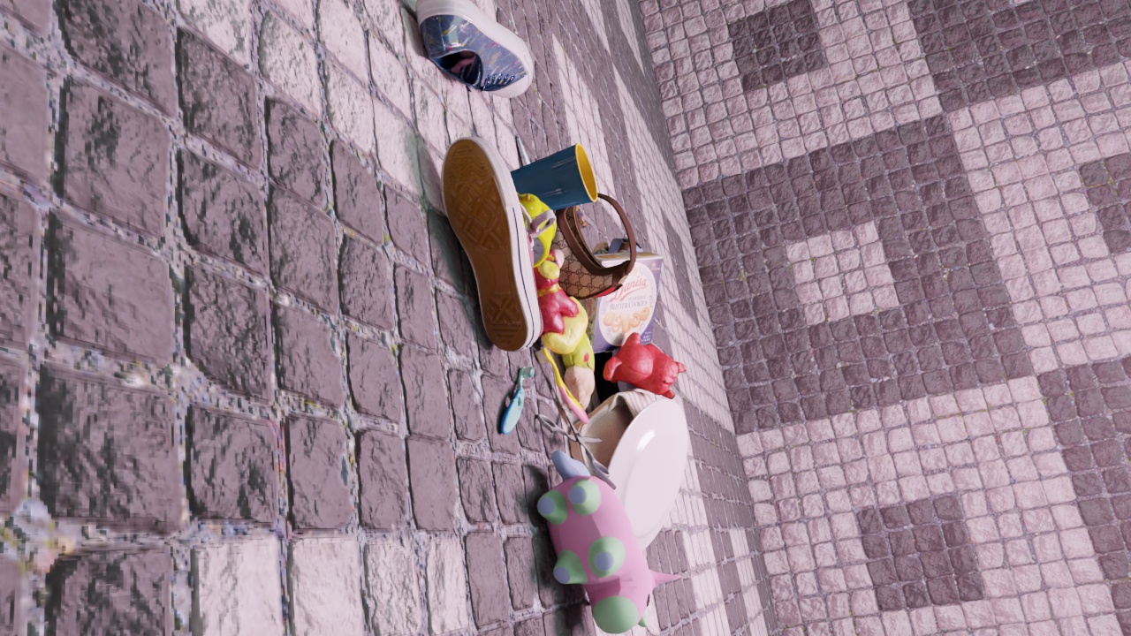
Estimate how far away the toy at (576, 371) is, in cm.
114.4
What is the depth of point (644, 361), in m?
1.18
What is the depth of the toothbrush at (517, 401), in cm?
92.7
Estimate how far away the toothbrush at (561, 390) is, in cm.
107.6
